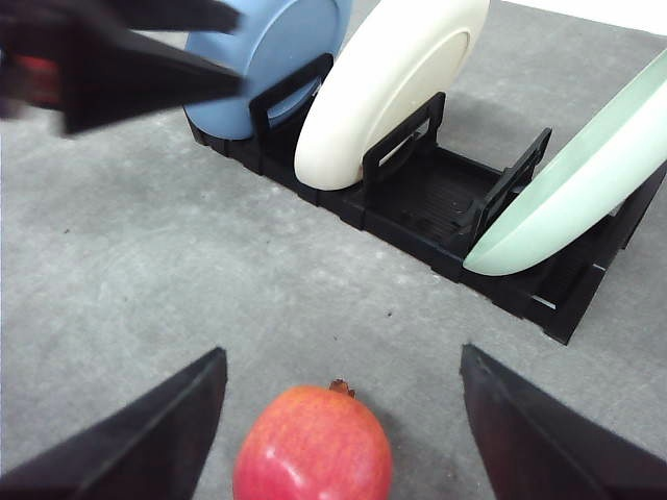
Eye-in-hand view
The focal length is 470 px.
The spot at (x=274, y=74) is 0.089 meters above the table.
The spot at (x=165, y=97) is 0.166 meters above the table.
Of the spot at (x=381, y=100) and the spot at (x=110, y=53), the spot at (x=110, y=53) is higher.
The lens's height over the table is 0.290 meters.
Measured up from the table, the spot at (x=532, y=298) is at 0.022 meters.
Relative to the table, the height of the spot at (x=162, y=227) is 0.000 meters.
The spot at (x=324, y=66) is 0.067 meters above the table.
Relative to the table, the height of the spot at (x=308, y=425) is 0.071 meters.
